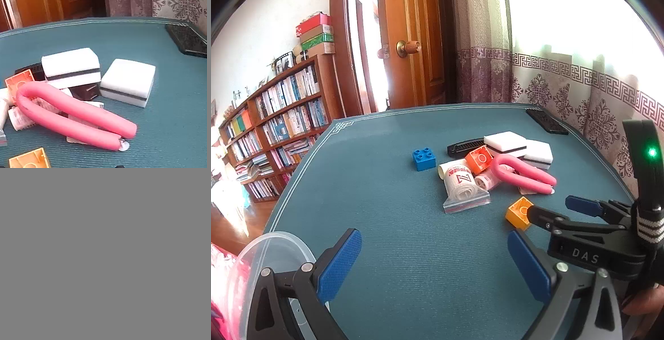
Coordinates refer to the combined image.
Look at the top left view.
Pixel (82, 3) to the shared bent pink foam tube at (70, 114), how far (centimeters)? Around 81.1 centimetres.
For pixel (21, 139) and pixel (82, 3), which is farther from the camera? That's pixel (82, 3).
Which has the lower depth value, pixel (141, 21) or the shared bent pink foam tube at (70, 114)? The shared bent pink foam tube at (70, 114) is closer to the camera.
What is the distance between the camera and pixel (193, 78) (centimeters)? Depth: 24.9 centimetres.
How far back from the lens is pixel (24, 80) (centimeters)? Depth: 18.4 centimetres.
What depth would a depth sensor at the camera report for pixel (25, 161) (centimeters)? Estimated at 12.2 centimetres.
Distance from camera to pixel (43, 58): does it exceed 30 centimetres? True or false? false
